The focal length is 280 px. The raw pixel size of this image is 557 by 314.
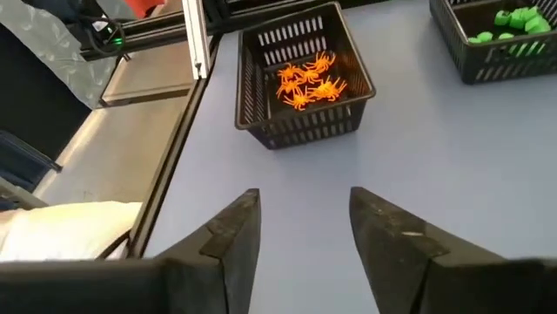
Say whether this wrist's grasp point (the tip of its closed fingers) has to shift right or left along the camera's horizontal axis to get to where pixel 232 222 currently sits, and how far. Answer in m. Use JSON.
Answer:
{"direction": "left", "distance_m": 0.022}

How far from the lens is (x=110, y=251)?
236 millimetres

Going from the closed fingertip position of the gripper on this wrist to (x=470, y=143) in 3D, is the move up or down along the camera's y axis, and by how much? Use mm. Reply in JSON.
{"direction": "up", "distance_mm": 28}

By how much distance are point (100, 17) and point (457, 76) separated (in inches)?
21.02

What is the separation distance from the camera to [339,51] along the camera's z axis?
0.973 feet

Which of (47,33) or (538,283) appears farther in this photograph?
(47,33)

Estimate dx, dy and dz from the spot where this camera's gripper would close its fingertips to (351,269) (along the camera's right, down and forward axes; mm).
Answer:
(41, 59, 84)

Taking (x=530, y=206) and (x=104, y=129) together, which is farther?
(x=104, y=129)

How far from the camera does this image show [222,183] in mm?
268

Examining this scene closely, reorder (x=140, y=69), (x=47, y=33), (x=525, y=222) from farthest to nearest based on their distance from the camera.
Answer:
(x=140, y=69)
(x=47, y=33)
(x=525, y=222)

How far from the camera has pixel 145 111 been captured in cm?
168.7

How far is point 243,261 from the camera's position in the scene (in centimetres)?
7.5

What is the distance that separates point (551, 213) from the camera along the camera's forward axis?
18.1 cm

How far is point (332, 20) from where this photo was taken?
302 mm

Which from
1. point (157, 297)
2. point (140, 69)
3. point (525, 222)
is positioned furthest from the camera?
point (140, 69)

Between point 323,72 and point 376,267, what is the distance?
0.259m

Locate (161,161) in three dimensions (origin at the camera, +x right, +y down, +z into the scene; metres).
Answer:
(-0.125, 0.007, 0.306)

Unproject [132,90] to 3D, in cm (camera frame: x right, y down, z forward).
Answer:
(-95.8, -43.3, 186.9)

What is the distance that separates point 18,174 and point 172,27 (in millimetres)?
1636

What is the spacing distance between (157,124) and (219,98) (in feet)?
4.516

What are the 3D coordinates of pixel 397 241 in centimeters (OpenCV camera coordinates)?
(3.0, 2.2, 7.1)

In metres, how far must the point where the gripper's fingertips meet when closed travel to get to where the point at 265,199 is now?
0.139

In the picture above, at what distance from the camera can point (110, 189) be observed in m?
1.382

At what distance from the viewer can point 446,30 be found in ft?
0.894

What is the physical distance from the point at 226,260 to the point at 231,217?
18 mm

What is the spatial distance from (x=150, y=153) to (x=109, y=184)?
0.826 ft
